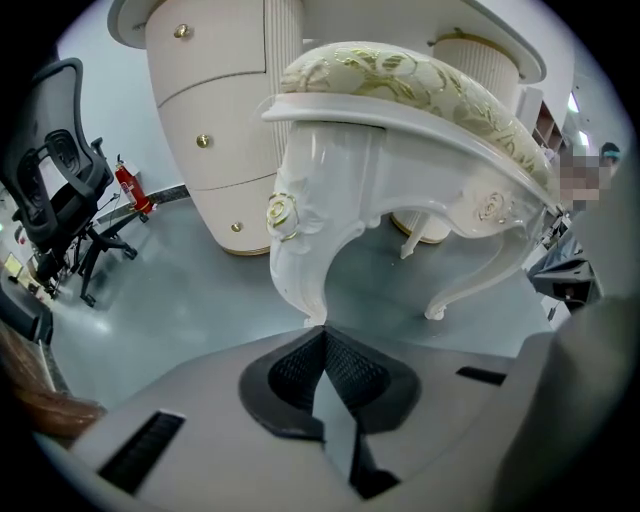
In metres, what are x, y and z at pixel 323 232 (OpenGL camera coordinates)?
(0.002, 0.015, -0.099)

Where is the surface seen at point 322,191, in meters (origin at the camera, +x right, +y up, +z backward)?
(0.001, 0.036, -0.082)

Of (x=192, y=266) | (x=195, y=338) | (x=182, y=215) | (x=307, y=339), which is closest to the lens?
(x=307, y=339)

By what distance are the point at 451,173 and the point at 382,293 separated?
1.260ft

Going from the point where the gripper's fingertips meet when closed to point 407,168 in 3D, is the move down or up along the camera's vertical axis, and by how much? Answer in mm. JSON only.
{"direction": "up", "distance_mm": 102}

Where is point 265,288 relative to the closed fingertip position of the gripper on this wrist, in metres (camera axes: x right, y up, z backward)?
(-0.168, -0.045, -0.305)

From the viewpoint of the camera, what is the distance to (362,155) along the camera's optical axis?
0.07m

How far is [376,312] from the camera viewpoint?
373 mm

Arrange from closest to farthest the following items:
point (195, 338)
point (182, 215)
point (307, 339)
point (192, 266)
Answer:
point (307, 339)
point (195, 338)
point (192, 266)
point (182, 215)

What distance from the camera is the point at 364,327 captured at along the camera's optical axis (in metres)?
0.35

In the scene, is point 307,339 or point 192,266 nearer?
point 307,339

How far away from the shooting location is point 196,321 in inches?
13.88

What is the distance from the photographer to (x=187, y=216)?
65.6 centimetres

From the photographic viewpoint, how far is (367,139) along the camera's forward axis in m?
0.06

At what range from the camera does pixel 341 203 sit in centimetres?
8.8

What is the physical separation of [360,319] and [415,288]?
20.6 centimetres

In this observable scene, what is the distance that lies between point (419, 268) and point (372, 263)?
0.17 m

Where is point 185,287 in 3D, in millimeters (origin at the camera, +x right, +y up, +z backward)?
(-471, -115, -415)

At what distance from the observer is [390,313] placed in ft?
1.22

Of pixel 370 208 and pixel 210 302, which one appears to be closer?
pixel 370 208

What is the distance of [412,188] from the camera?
82mm

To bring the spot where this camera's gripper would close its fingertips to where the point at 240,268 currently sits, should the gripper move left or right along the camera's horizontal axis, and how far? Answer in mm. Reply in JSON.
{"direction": "left", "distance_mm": 270}

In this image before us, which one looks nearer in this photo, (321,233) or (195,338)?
(321,233)

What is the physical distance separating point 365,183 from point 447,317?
50.8 centimetres

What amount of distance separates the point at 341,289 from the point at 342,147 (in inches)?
15.05

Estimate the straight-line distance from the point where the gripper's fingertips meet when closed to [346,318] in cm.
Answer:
28.6

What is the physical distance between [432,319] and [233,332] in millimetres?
558
